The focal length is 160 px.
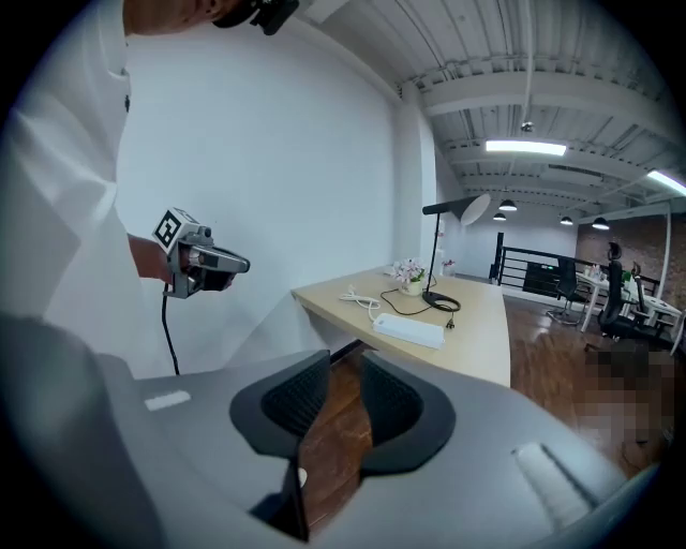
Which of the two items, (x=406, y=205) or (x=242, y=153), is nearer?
(x=242, y=153)

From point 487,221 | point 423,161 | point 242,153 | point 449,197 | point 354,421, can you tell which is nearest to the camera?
point 242,153

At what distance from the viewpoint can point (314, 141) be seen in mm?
829

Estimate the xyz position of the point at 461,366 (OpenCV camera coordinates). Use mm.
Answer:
(305, 243, 331)

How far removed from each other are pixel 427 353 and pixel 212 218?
3.124ft

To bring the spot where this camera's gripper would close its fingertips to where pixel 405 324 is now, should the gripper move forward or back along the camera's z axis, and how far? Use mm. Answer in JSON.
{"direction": "forward", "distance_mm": 400}

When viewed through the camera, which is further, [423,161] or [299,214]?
[423,161]

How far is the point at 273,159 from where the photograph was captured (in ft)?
2.303

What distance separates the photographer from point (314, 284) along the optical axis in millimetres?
1017

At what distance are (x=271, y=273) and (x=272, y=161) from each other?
59.5 centimetres

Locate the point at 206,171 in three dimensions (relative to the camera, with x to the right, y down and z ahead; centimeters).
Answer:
(-59.9, -44.4, 50.9)

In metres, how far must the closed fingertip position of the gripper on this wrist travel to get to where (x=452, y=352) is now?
0.464

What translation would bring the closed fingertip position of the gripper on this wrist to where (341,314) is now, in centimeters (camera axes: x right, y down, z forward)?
(-0.2, 11.6, 53.1)

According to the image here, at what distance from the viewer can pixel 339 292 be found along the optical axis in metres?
0.886

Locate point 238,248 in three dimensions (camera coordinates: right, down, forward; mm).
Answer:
(-497, -116, 683)

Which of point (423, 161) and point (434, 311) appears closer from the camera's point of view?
point (434, 311)

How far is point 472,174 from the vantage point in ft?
11.190

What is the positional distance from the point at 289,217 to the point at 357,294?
55.8 cm

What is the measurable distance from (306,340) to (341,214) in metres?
0.899

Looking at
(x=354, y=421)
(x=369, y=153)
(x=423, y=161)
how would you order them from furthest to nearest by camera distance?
(x=423, y=161) > (x=369, y=153) > (x=354, y=421)

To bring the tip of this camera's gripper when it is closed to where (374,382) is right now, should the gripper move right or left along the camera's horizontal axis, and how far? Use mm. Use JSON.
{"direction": "right", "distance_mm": 26}

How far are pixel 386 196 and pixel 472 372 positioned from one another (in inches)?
58.47

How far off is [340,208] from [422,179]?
3.375 ft

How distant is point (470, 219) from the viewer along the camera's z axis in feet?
1.747

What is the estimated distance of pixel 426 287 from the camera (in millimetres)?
866

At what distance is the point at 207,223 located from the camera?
0.567m

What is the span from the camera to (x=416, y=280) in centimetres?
78.3
